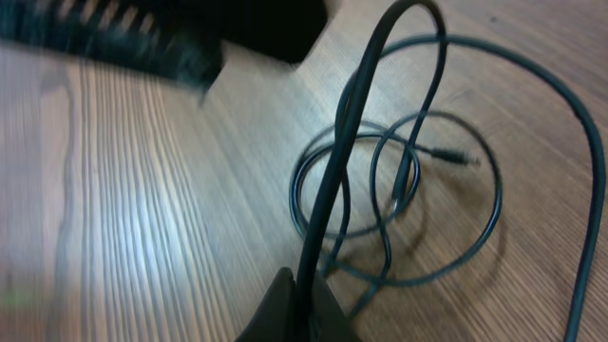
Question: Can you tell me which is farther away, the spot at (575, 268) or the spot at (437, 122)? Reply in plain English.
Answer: The spot at (437, 122) sits farther back.

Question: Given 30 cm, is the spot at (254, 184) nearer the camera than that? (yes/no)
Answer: yes

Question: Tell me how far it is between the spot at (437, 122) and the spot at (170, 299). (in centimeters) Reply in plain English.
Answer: ~22.7 cm

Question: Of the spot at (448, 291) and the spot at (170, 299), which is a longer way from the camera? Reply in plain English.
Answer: The spot at (170, 299) is the more distant one.

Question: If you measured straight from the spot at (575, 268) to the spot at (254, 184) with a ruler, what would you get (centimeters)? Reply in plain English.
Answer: That's roughly 20.0 cm.

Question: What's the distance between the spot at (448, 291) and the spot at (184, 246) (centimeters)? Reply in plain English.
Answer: They're about 18.1 cm apart.

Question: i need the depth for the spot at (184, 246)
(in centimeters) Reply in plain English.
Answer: Maybe 23.1 cm.

